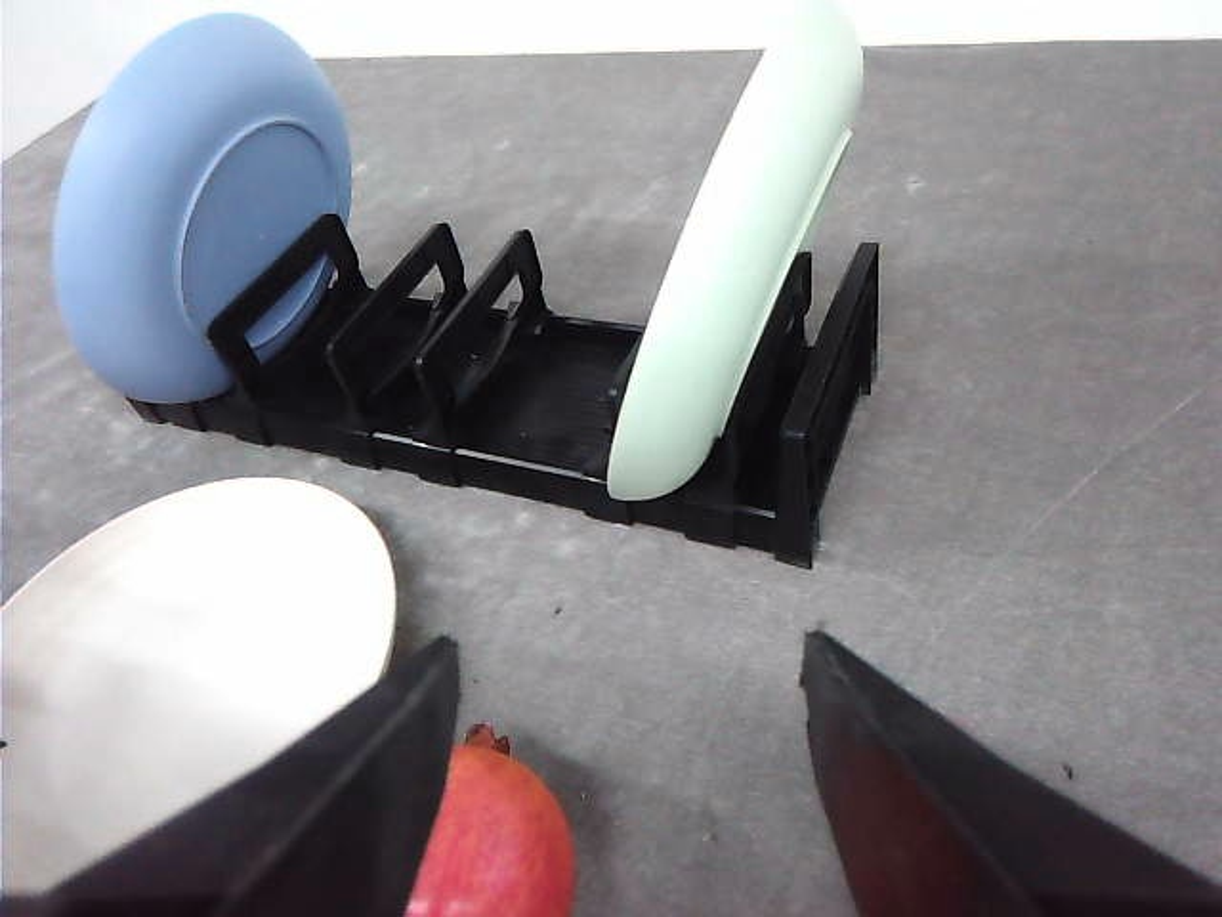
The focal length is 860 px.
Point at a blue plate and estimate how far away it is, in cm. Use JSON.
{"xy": [201, 201], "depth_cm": 38.8}
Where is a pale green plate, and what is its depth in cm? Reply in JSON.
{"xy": [736, 251], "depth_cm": 24.7}
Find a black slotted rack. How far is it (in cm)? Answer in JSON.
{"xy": [556, 409], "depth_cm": 44.3}
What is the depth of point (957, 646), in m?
0.321
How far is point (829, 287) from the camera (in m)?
0.474
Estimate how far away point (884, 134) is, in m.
0.569
